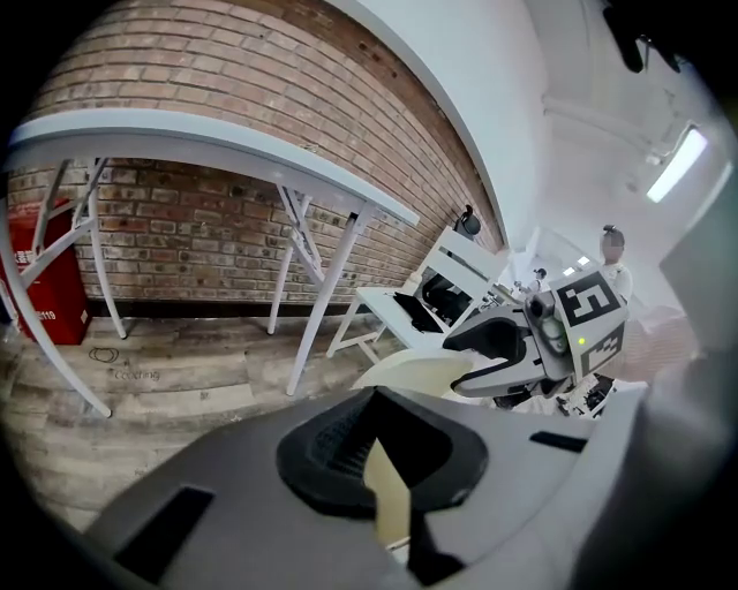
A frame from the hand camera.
### Distance from camera to the spot at column 359, row 266: does it exceed 170 cm? Return a boolean.
false

### How far from the camera would you say the spot at column 316, row 319 is?
43.3 cm

### Guess how far the spot at column 227, row 218 is from the lens.
50.8 cm

### Now find how far the spot at column 359, row 266 is from the spot at column 227, row 218.
72.5 cm

### The spot at column 427, row 173 and the spot at column 256, row 224: which of them is farther from the lens?
the spot at column 427, row 173

### Measure the spot at column 316, row 319 to the spot at column 459, row 210, straight line.
141.6 cm

### How far does the camera sit from the spot at column 398, row 332?
55.8 cm

